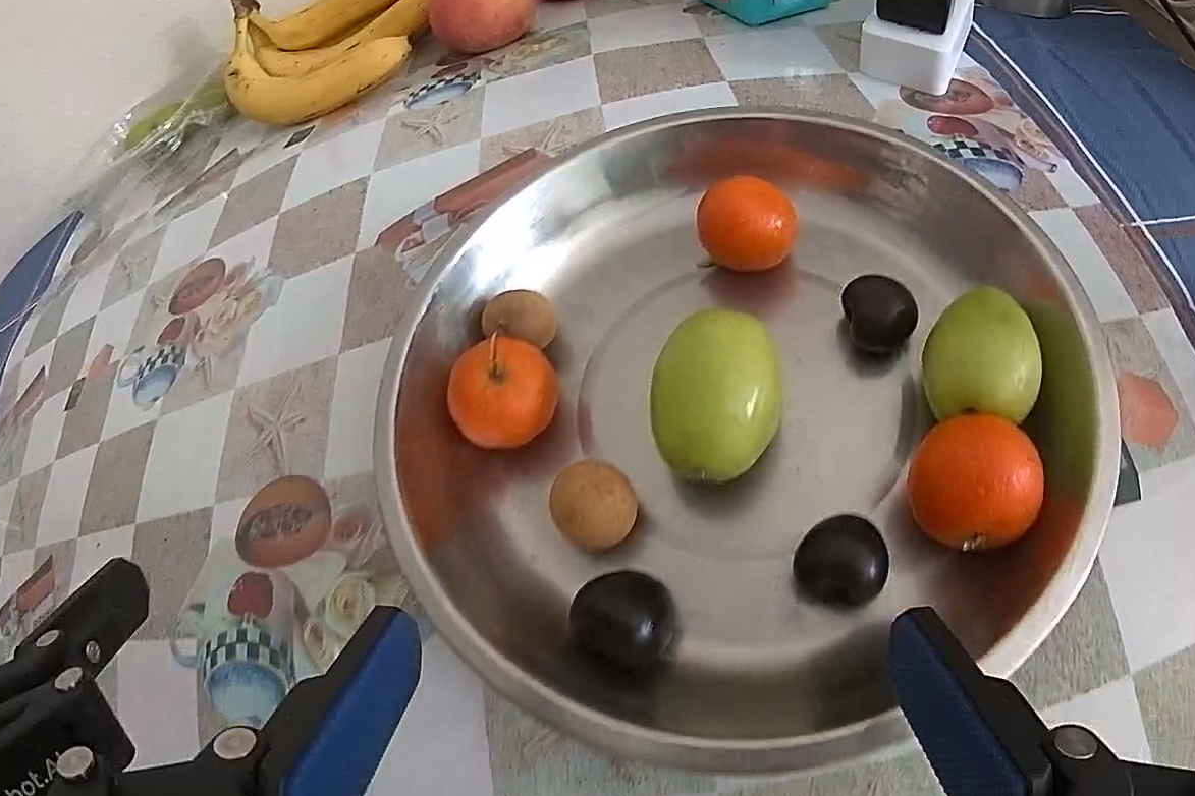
<question>If a tool sweeps the green fruit at <716, 379> rightward in the camera image, does the green fruit at <716, 379> get closer to the orange at <977, 470>?
A) yes
B) no</question>
<answer>A</answer>
<question>One person says the orange at <977, 470> is left of the green fruit at <716, 379> in the camera view; another says right. Which word did the mistaken person use: right or left?
A) right
B) left</question>
<answer>B</answer>
